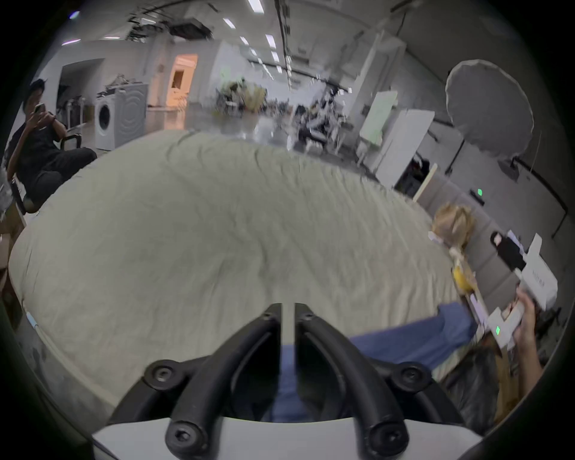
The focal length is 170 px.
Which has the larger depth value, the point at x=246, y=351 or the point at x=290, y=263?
Looks like the point at x=290, y=263.
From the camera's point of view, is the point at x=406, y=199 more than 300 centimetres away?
no
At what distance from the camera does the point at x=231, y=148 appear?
Somewhere near 67.6 centimetres.
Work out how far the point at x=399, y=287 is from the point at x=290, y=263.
Around 30.5 centimetres, point to point.
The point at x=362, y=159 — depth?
About 403.0 centimetres from the camera.
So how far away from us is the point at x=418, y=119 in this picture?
The point at x=418, y=119 sits about 199.6 centimetres away.
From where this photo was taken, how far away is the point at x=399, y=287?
It's about 36.9 centimetres away.
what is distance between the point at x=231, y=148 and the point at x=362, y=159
I'd say 431.5 centimetres.
